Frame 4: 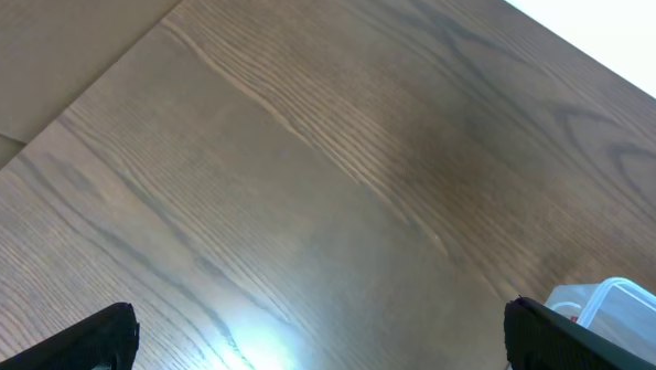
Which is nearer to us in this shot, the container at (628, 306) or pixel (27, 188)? The container at (628, 306).
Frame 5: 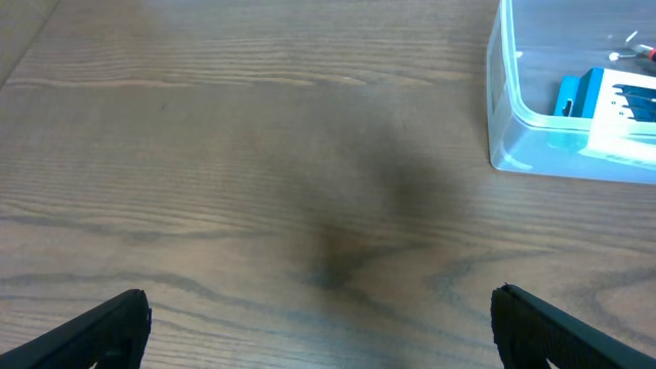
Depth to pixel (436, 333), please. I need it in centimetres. ~26.7 cm.
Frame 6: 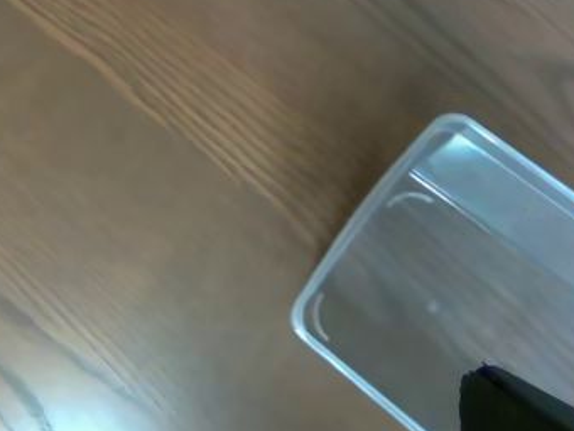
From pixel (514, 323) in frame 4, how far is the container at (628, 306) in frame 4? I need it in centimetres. ~38.4 cm.
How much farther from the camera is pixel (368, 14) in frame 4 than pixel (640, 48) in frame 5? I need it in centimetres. 16.6 cm.
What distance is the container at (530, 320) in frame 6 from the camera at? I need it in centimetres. ~47.3 cm.
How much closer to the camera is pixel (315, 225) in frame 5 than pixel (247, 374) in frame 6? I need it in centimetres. 11.0 cm.
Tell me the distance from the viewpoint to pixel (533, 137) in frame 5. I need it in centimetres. ~24.5 cm.
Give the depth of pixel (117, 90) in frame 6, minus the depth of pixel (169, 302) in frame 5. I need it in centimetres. 15.0 cm.
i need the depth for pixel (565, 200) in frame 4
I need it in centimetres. ~45.1 cm.
